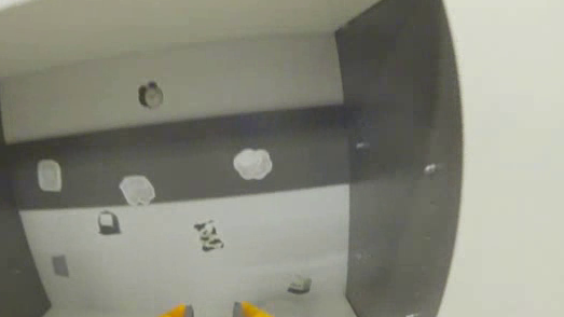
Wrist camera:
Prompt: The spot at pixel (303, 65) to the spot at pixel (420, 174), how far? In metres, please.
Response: Approx. 0.250m

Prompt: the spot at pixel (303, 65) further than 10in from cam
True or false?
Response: True

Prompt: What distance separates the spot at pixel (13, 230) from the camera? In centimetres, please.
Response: Approx. 38.8cm

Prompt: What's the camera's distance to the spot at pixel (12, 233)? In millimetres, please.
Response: Approx. 385mm

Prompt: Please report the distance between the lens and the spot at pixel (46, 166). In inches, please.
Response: Approx. 16.3in

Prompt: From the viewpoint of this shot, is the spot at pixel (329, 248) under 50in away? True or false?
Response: True

